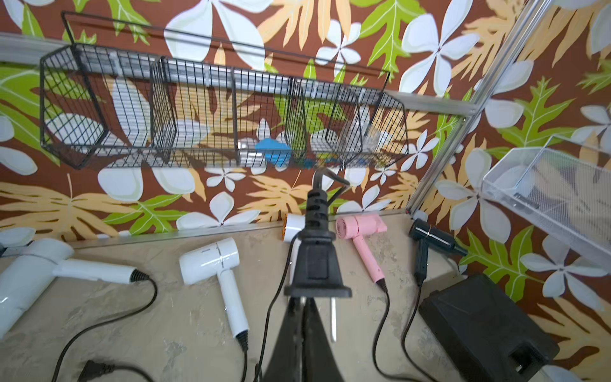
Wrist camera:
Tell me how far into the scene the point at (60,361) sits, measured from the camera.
Along the camera's viewing axis, the point at (60,361) is 34.8 cm out.
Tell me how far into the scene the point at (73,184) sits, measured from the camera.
Along the camera's viewing axis, the point at (73,184) is 45.0 cm out.
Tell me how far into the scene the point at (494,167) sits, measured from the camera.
Along the camera's viewing axis, the point at (494,167) is 49.8 cm out.
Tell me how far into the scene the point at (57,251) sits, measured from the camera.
Along the camera's viewing axis, the point at (57,251) is 42.5 cm out.
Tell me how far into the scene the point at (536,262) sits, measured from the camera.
Along the camera's viewing axis, the point at (536,262) is 53.6 cm out.
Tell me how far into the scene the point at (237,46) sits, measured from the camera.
Along the camera's viewing axis, the point at (237,46) is 38.9 cm out.
